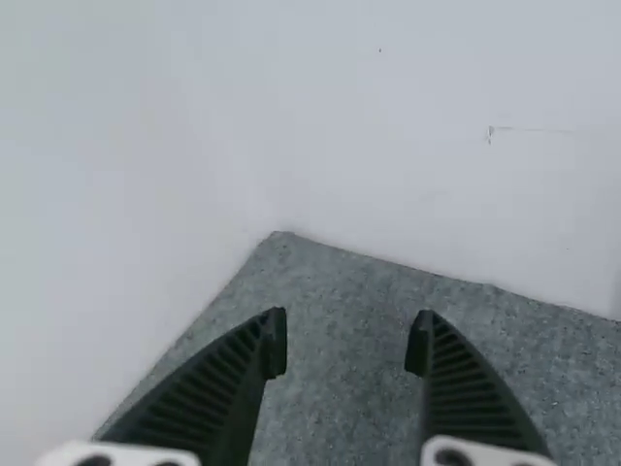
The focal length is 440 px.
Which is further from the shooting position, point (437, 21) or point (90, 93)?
point (90, 93)

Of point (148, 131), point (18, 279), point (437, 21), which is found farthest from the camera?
point (148, 131)

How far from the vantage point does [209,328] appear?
0.50 m

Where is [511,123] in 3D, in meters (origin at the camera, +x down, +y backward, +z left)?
(-0.078, -0.313, -0.136)

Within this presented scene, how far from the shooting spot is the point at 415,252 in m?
0.47

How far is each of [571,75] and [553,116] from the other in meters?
0.03

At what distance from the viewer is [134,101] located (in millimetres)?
426

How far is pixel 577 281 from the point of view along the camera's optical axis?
1.225ft

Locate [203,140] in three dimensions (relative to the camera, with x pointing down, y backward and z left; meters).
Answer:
(-0.106, -0.499, 0.134)

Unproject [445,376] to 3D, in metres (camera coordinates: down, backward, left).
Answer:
(0.031, -0.095, -0.027)

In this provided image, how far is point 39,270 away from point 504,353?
1.363ft

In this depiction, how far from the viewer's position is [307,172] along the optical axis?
486 millimetres

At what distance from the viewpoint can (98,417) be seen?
456 millimetres

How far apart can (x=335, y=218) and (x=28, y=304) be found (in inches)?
12.32

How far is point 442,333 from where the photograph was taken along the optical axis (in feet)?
0.36

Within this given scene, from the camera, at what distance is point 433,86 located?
1.075 feet

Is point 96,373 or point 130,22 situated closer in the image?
point 130,22

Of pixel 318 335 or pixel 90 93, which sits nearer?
pixel 90 93

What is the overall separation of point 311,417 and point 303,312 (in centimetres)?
11.6

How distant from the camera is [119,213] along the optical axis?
1.435 ft

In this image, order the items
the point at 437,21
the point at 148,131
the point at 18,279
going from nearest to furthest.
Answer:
1. the point at 437,21
2. the point at 18,279
3. the point at 148,131

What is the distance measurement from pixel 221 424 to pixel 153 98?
423mm

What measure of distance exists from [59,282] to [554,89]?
43.2 centimetres
